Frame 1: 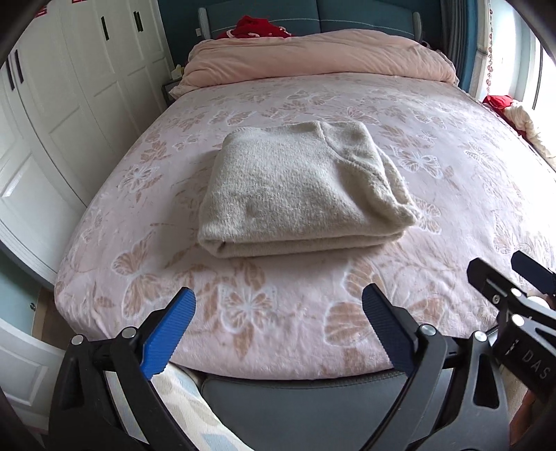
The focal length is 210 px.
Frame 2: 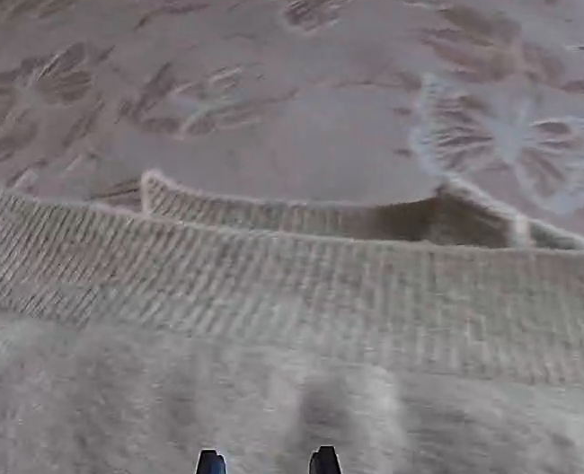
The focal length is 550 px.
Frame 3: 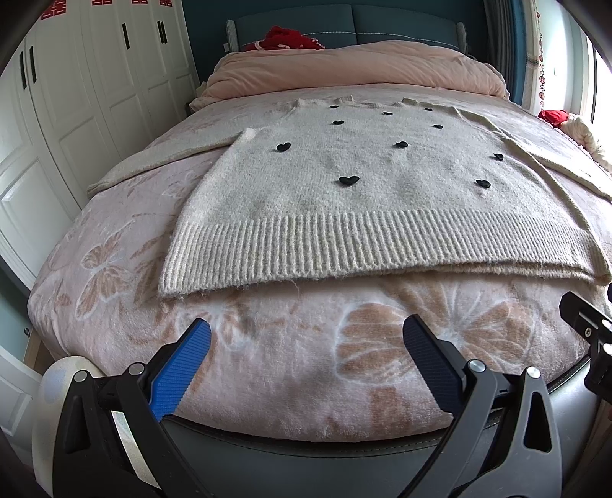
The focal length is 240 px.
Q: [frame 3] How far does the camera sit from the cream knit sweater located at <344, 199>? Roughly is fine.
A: Roughly 19cm from the viewpoint.
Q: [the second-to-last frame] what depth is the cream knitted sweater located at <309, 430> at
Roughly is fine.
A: Looks like 15cm.
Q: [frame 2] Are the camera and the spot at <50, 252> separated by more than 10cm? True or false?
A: true
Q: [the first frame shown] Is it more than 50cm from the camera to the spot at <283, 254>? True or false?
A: false
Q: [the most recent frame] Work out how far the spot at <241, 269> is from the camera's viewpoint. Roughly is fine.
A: 15cm.
